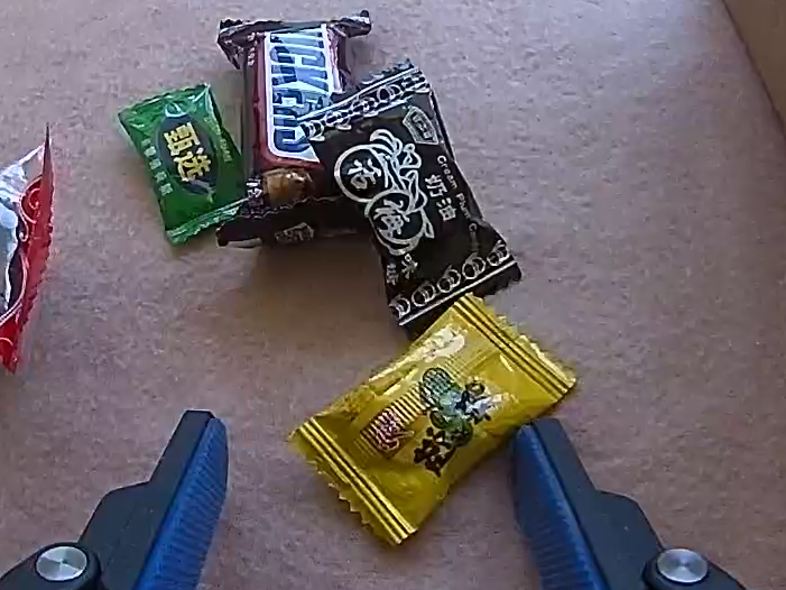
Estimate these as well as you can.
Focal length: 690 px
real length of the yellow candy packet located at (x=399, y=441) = 4.5 cm.
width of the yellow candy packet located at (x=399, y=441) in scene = 2.4 cm.
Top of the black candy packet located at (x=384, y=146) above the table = 2.5 cm.
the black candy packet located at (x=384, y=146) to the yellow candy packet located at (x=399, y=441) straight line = 5.6 cm.
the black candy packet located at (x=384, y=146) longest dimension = 4.7 cm.
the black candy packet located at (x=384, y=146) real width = 2.1 cm.
